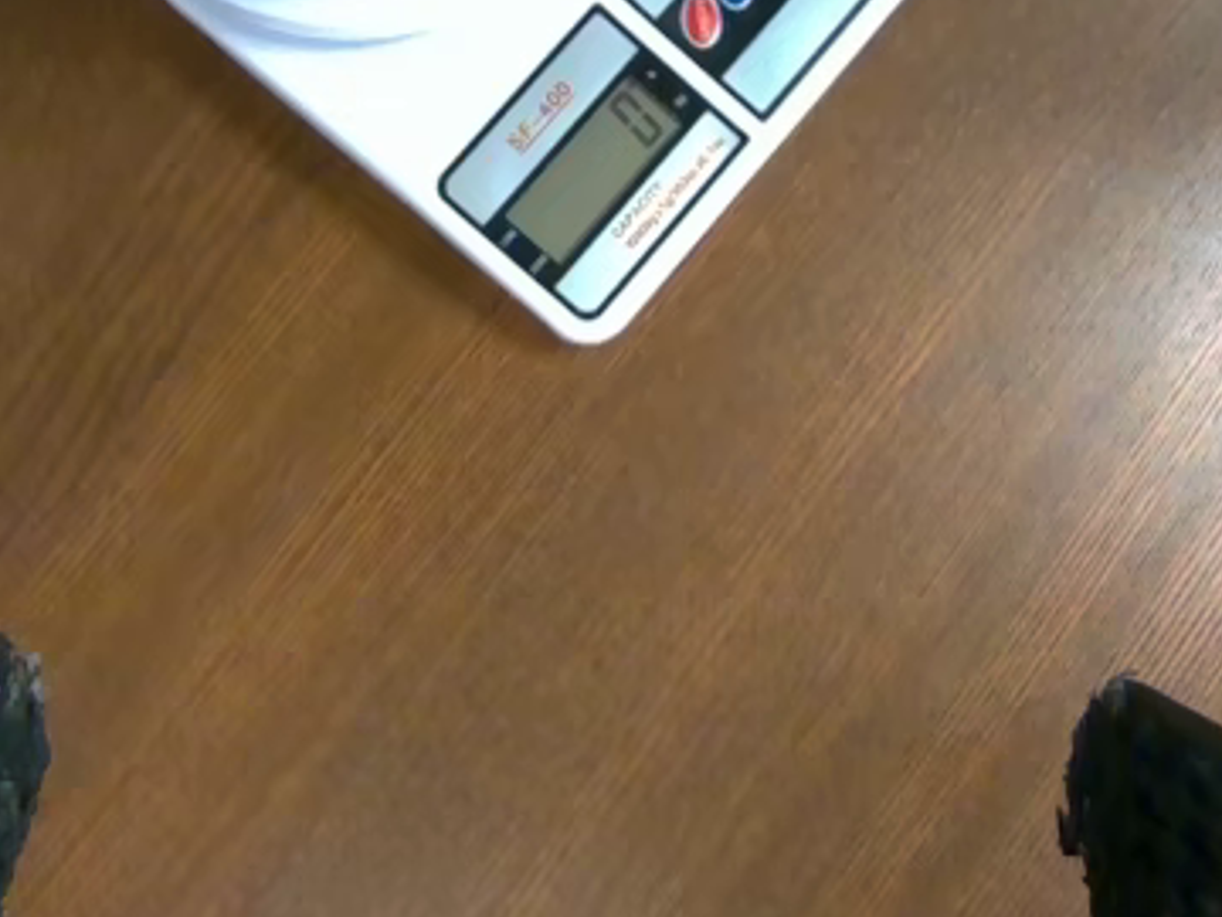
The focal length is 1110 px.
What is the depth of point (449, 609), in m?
0.299
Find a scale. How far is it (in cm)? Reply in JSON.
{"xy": [561, 66], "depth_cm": 29.5}
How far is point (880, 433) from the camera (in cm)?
30.7
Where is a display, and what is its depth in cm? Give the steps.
Location: (622, 137)
Edges: (534, 239), (657, 98)
Apparent span = √((657 − 534)² + (239 − 98)²) = 187 px
Physical span ≈ 5.1 cm
Distance = focal length × physical span ÷ apparent span = 1110 × 5.1 ÷ 187 = 30.3 cm
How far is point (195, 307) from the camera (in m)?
0.308
